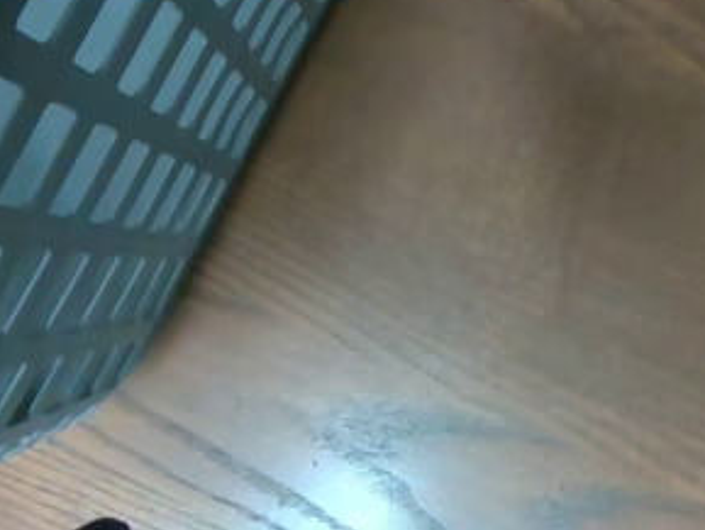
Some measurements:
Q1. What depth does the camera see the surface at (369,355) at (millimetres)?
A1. ~378 mm.

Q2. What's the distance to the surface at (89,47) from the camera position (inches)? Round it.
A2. ~8 in.

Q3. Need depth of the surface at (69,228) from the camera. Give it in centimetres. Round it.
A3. ~24 cm.

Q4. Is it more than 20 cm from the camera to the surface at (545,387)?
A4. Yep.

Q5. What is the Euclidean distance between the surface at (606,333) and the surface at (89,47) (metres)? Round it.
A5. ~0.25 m.

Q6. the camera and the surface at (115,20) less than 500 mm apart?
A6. Yep.

